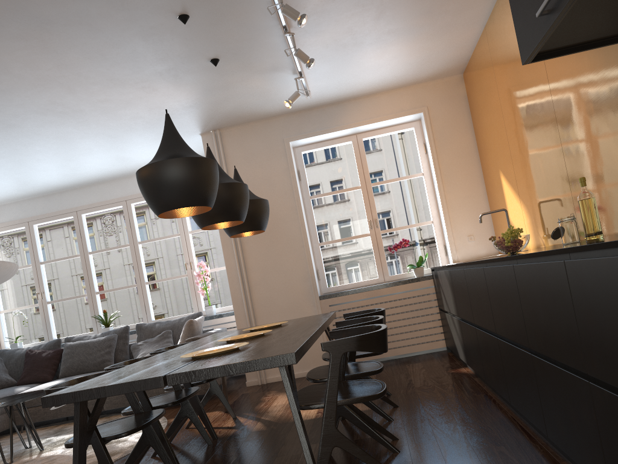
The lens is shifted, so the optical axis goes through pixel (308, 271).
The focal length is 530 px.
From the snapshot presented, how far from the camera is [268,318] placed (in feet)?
18.8

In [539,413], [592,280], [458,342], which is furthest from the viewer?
[458,342]

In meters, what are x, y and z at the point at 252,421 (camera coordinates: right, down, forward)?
(-0.43, 1.14, 4.07)

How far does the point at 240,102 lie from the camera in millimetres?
5122

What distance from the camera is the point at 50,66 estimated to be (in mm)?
3764

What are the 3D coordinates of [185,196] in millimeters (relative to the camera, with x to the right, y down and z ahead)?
(-593, -365, 2563)

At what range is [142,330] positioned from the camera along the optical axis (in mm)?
6221

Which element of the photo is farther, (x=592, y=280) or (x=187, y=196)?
(x=187, y=196)

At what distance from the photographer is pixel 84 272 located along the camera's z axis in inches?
274

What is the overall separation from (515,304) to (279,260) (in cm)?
351

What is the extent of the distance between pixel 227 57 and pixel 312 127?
5.59 ft

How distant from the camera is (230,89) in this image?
4.77 m

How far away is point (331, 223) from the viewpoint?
2246 inches

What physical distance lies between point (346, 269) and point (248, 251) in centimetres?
5097

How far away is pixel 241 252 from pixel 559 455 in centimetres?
400

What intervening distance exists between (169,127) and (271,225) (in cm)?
305

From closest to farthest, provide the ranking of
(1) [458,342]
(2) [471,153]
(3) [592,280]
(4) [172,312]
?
1. (3) [592,280]
2. (1) [458,342]
3. (2) [471,153]
4. (4) [172,312]

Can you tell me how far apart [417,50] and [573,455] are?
12.3 ft

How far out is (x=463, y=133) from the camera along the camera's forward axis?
552 centimetres

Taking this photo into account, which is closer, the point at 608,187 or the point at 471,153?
the point at 608,187

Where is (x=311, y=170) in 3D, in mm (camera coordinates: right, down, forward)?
(228, -11023, 57675)

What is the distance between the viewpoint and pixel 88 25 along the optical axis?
3346 millimetres

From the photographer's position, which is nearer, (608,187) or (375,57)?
(608,187)
